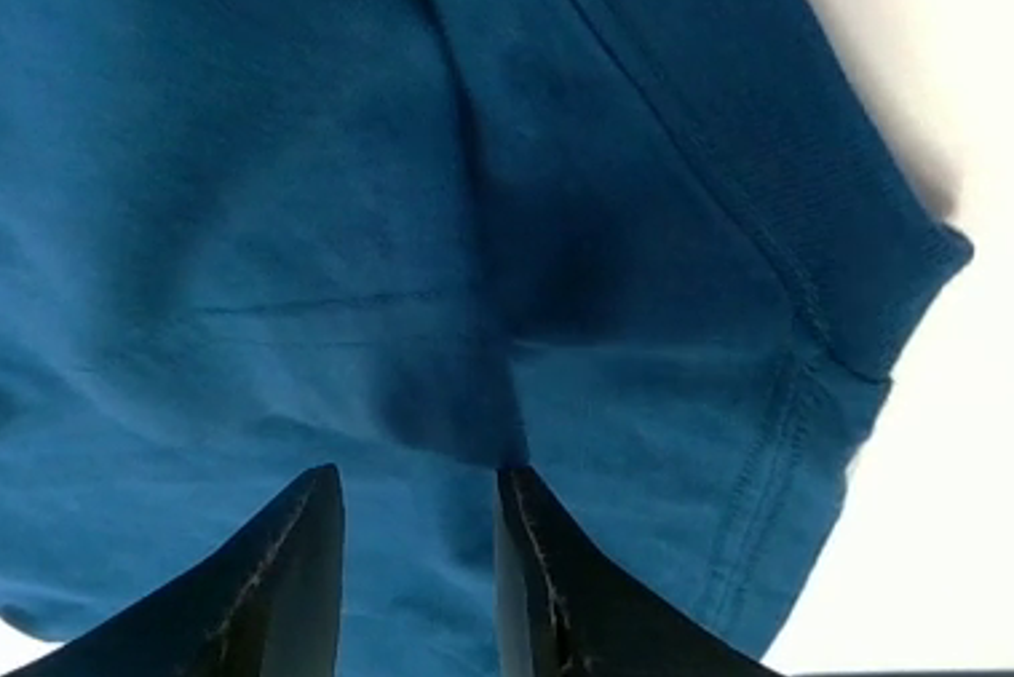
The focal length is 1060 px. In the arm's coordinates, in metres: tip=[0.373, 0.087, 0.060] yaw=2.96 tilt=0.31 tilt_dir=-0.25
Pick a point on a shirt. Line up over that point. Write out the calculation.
Shirt: pixel (129, 100)
Going straight down, the gripper lands at: (462, 373)
Error right in the image ≈ -0.038 m
Error up in the image ≈ 0.049 m
Image right, in the arm's axes = (cos(yaw), sin(yaw)) = (cos(2.96), sin(2.96)) = (-0.984, 0.181)
Image up, in the arm's axes = (-sin(yaw), cos(yaw)) = (-0.181, -0.984)
Move = error right × image right + error up × image up = -0.038 × (-0.984, 0.181) + 0.049 × (-0.181, -0.984) = (0.029, -0.055) m
New position = tip + move = (0.373, 0.087) + (0.029, -0.055) = (0.402, 0.032) m
Length of the move = √(0.029² + (-0.055)²) = 0.062 m
Lined up before moving (within 0.02 m)? 0.062 ≥ 0.02, so no
